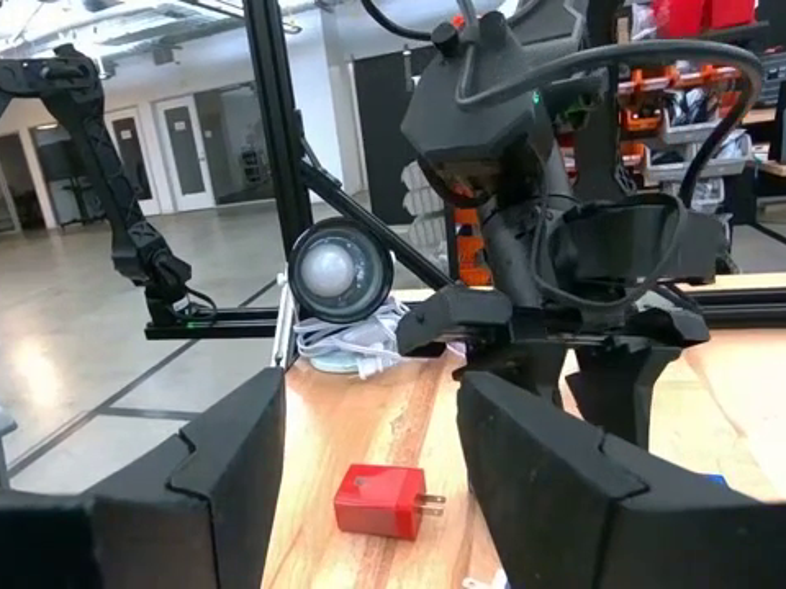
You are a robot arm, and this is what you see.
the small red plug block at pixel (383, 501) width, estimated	4.6 centimetres
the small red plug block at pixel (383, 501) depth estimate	35.5 centimetres
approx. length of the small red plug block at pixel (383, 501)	8.0 centimetres
